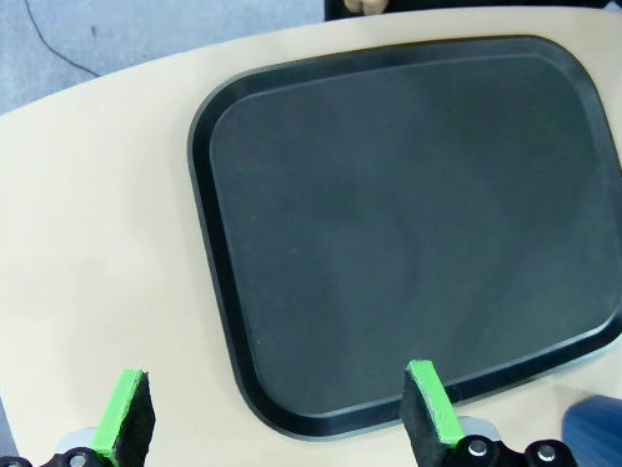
Along the camera's viewing axis, the surface at (85, 48) is 1.216 metres out.
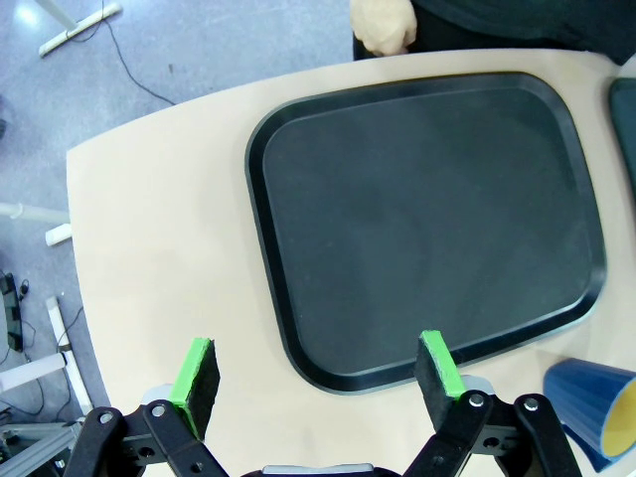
Along the camera's viewing axis, the surface at (40, 67) is 1.271 metres out.
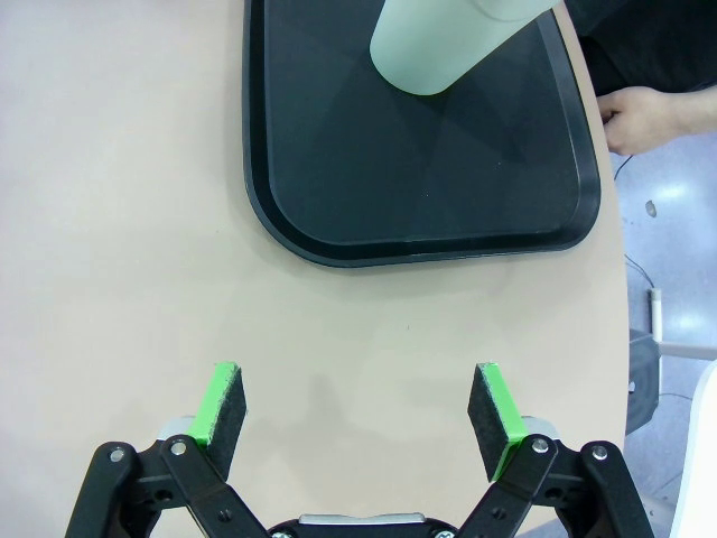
Along the camera's viewing axis, the surface at (454, 392) is 0.268 metres out.
